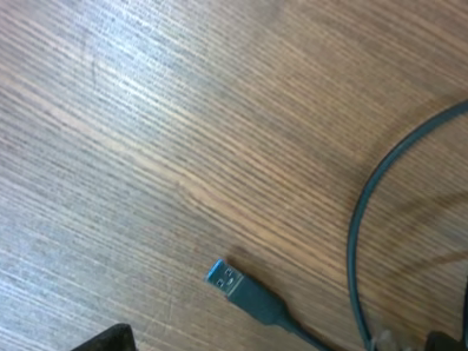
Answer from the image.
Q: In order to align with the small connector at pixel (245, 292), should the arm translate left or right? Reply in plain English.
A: Relative to the gripper, the small connector at pixel (245, 292) is on the left.
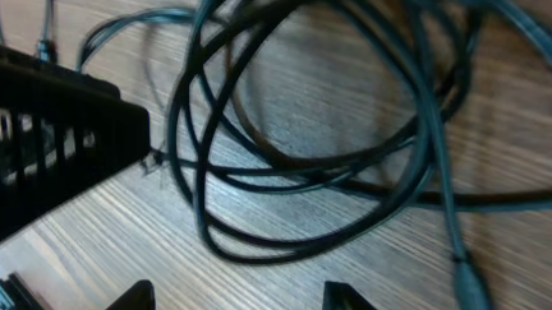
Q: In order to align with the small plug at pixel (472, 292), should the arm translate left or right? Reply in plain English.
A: Relative to the gripper, the small plug at pixel (472, 292) is on the right.
